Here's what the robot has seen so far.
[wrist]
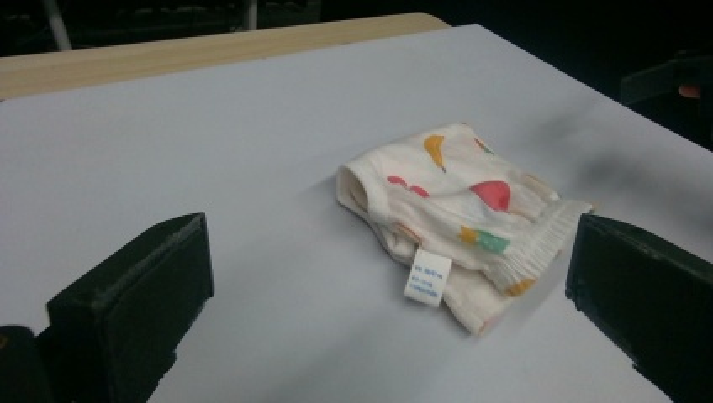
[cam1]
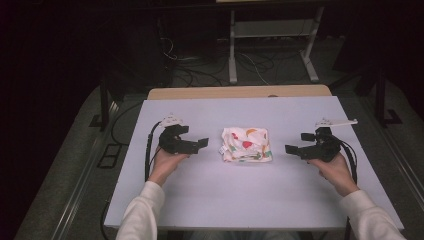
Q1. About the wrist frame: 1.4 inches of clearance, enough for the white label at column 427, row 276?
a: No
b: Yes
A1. b

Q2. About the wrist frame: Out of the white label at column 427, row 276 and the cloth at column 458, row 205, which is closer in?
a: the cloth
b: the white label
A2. b

